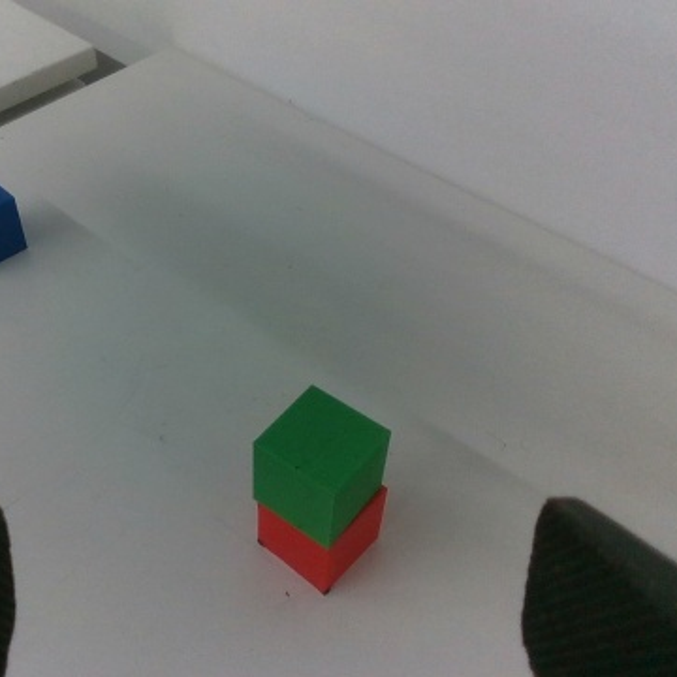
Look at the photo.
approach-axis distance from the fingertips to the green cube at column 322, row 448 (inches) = 10.6
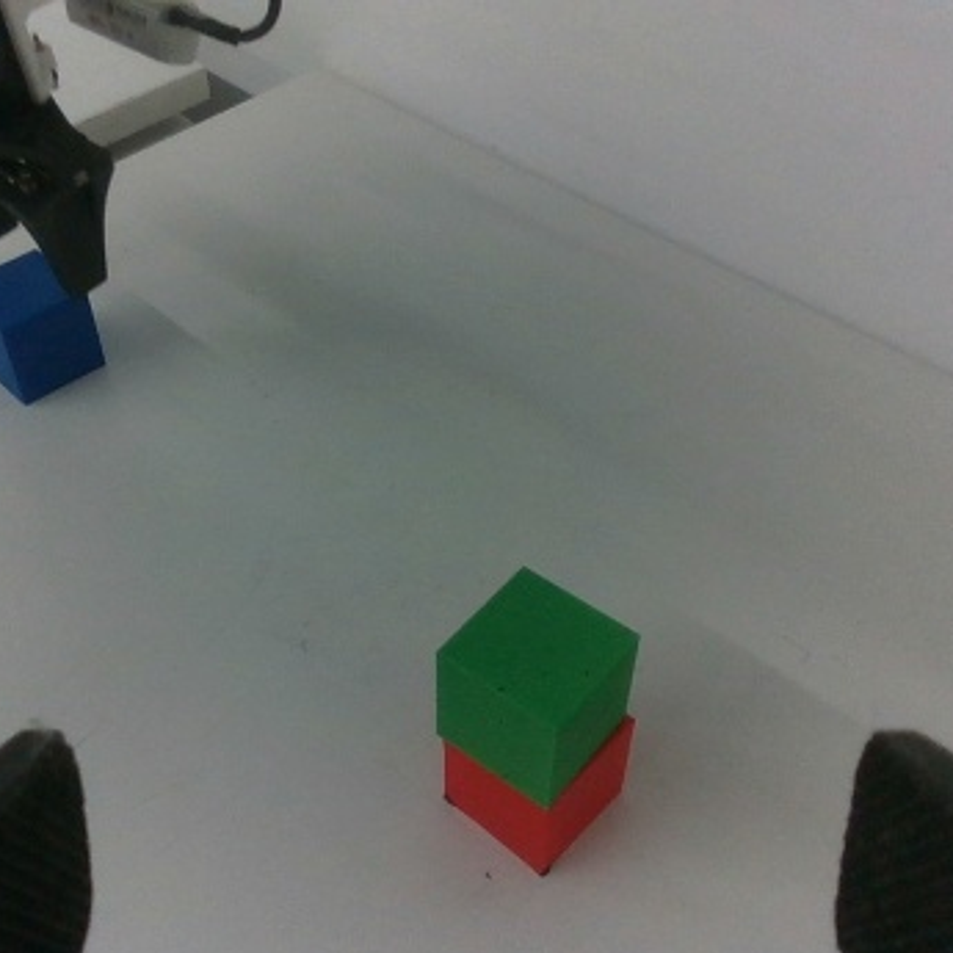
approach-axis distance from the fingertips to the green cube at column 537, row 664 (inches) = 10.5
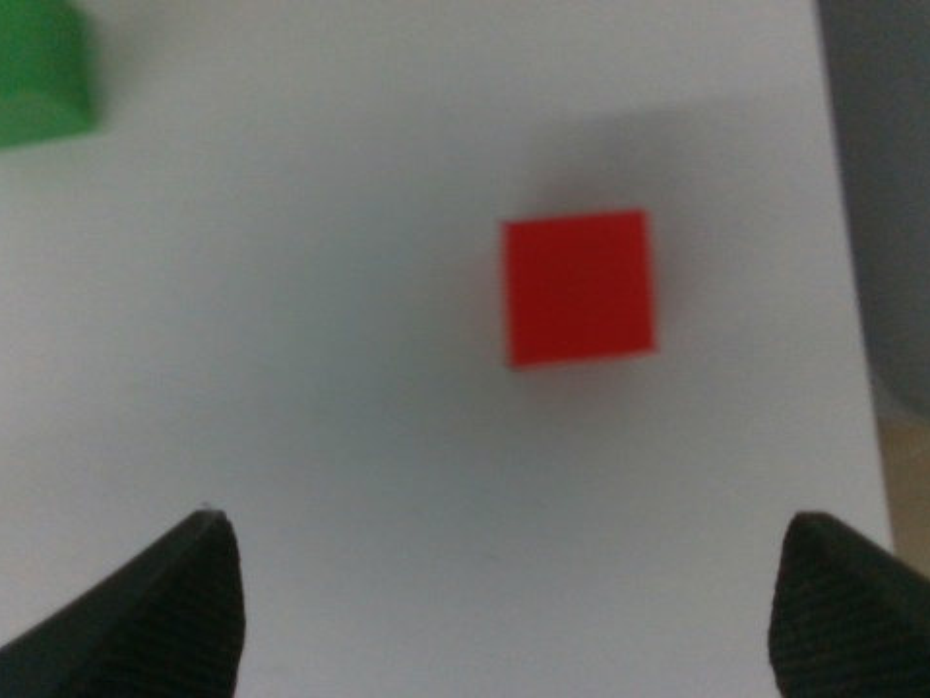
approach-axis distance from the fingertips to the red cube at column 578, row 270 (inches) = 7.3
